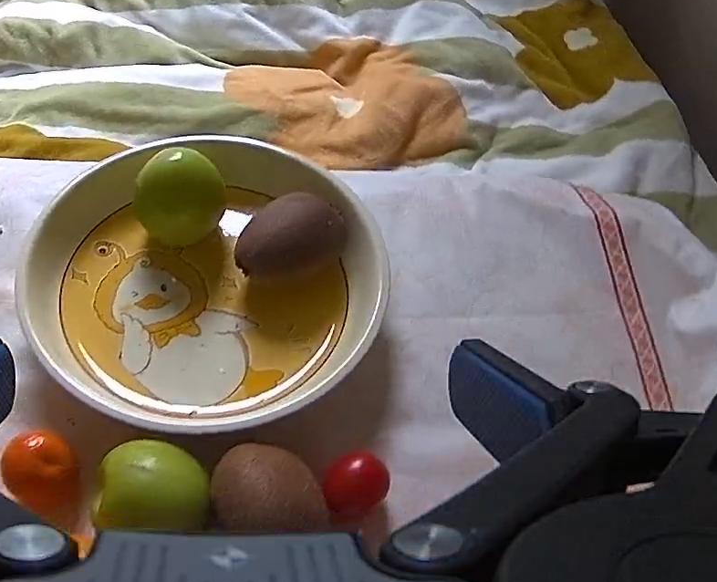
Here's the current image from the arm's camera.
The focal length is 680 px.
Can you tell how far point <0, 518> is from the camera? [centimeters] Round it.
Somewhere near 6 centimeters.
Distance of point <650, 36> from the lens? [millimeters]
Around 1156 millimeters.
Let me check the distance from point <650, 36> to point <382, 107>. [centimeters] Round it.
Looks like 72 centimeters.
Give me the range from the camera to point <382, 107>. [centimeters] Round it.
It's 76 centimeters away.
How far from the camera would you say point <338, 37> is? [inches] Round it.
Estimated at 33 inches.
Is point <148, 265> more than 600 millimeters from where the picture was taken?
Nope.
